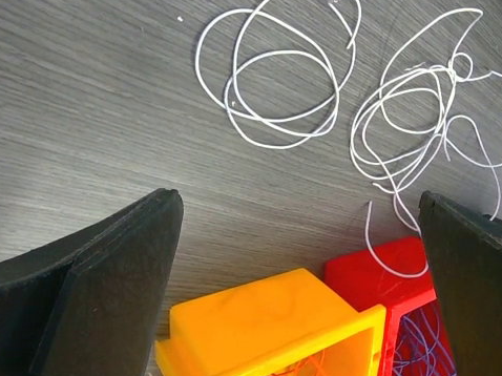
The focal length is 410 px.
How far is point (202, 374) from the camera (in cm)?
19.4
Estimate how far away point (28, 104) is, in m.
0.186
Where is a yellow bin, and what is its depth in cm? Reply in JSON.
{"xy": [243, 334], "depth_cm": 22.7}
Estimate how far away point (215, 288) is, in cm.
26.9
